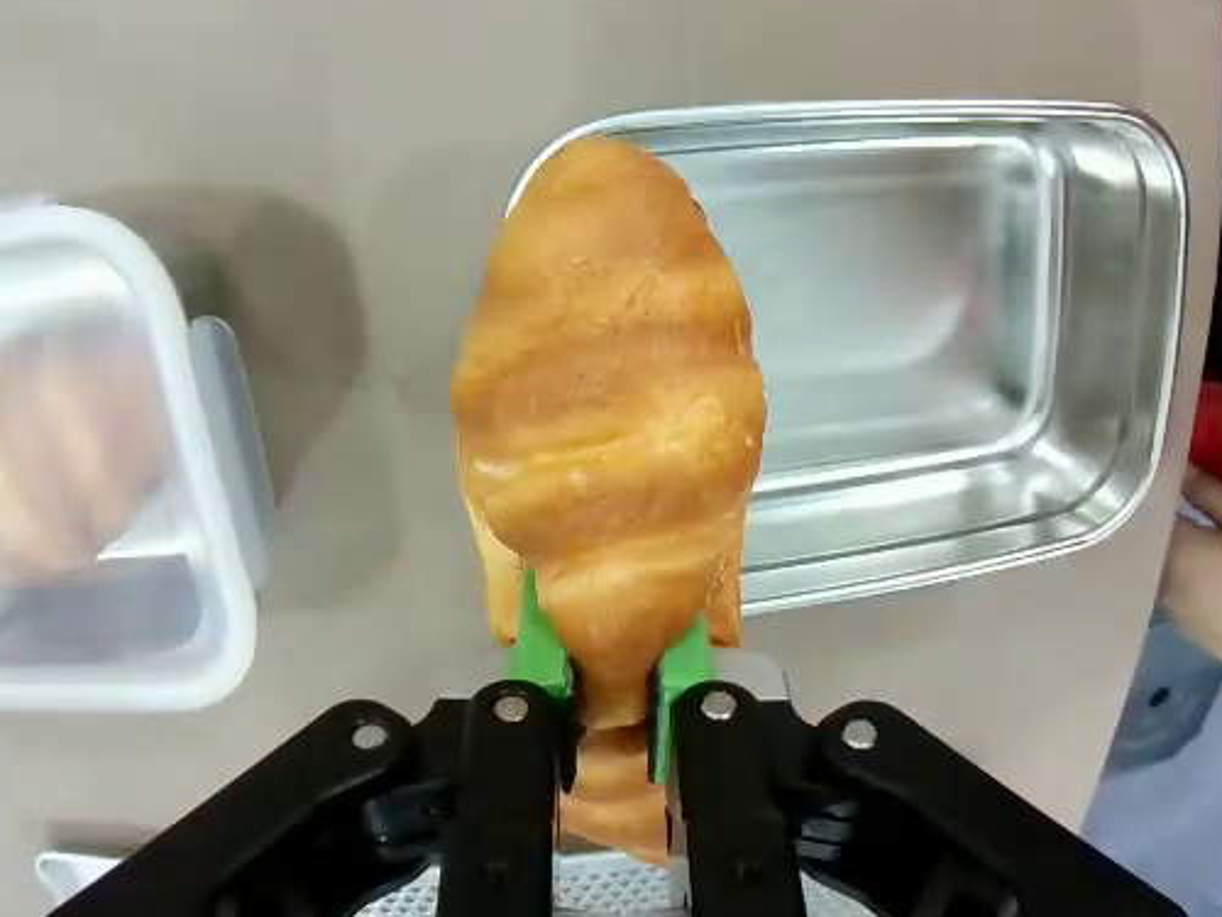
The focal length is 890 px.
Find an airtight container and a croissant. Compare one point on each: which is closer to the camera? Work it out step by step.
Airtight container: at (194, 656), depth ≈ 20.7 cm
Croissant: at (612, 394), depth ≈ 11.9 cm
Compare the depths: 11.9 < 20.7
Answer: croissant
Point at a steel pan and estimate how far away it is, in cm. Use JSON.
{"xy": [1096, 338], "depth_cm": 24.8}
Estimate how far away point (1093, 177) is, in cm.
23.3
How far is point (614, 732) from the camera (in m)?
0.123
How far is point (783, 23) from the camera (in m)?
0.236
